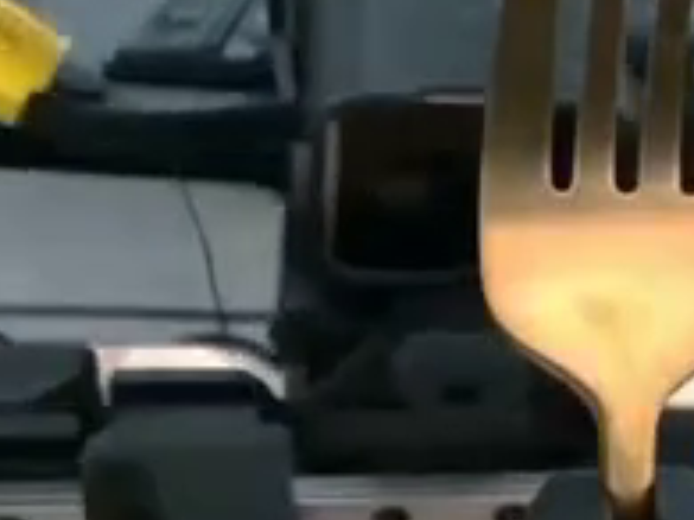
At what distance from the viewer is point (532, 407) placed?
196mm

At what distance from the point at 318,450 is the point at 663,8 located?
4.29 inches

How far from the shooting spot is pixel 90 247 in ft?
9.61

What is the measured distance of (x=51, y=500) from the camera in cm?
19.3

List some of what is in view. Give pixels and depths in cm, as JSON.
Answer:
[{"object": "gold fork", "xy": [628, 290], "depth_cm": 10.7}, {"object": "tines", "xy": [624, 108], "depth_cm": 11.4}]

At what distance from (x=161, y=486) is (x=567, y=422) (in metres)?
0.07

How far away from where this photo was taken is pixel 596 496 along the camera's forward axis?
0.10 metres

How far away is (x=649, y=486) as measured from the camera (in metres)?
0.10

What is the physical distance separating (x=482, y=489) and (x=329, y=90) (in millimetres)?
72

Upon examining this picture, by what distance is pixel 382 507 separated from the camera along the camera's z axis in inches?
7.72

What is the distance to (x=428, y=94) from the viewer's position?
17.1 centimetres

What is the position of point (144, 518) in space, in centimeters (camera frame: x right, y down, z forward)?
(-2.9, 3.8, 17.3)

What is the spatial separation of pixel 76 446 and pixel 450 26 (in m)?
0.09

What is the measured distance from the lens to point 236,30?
43.33 inches

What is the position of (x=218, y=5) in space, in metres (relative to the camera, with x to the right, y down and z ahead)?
(-0.120, -0.252, 1.192)
